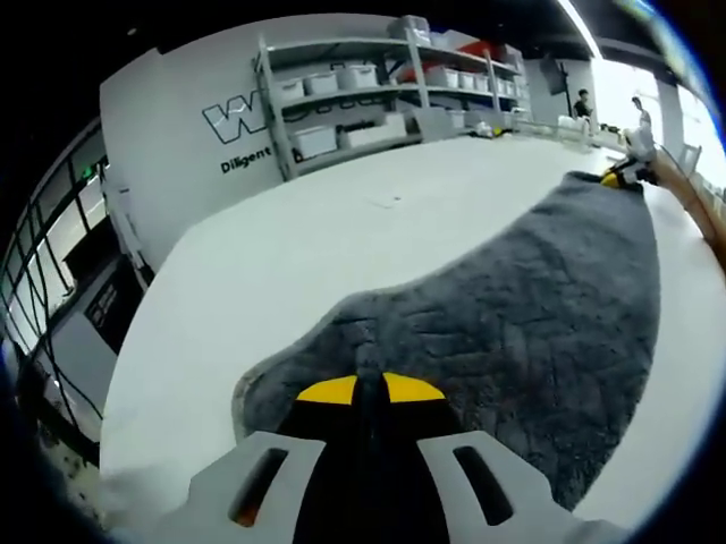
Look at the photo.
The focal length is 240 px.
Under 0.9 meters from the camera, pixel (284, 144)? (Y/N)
N

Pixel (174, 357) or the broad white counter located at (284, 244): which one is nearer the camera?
pixel (174, 357)

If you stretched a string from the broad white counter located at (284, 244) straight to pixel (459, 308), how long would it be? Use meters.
0.251 meters

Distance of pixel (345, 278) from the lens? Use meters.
0.217 meters

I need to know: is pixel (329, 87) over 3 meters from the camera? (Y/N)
N

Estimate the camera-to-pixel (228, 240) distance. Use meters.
0.404 meters

